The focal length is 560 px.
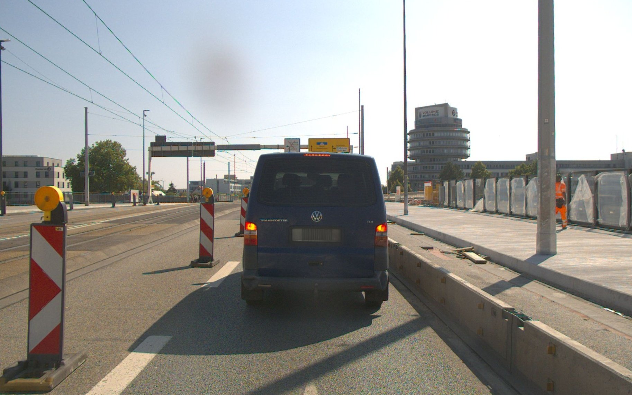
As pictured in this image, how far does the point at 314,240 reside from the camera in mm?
6759

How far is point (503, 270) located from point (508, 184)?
655 inches

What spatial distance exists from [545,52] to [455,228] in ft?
27.4

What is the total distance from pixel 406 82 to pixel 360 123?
27.3m

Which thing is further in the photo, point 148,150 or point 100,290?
point 148,150

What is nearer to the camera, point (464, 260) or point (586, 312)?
point (586, 312)

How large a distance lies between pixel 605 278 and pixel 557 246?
3.52m

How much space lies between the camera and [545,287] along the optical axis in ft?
31.2

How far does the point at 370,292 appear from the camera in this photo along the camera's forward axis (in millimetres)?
7391

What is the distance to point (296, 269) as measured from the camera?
21.8 feet

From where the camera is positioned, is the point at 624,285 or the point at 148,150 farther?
the point at 148,150

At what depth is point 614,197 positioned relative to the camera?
18.0m

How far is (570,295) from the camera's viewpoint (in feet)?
29.3

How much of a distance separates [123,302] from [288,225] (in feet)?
8.73

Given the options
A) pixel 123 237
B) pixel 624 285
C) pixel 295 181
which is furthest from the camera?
pixel 123 237

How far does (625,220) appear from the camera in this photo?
671 inches

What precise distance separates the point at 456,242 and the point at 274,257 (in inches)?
439

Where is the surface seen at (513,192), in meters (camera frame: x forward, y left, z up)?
(26.64, -9.43, 0.23)

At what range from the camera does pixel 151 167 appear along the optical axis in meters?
79.4

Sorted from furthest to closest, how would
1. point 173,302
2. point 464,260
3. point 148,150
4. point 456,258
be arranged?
point 148,150, point 456,258, point 464,260, point 173,302

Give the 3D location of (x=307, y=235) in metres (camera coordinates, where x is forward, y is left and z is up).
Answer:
(6.72, 0.10, -0.44)

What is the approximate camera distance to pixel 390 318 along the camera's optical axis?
22.1 feet

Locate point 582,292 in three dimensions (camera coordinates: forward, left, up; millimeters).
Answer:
(9051, -4328, -1464)
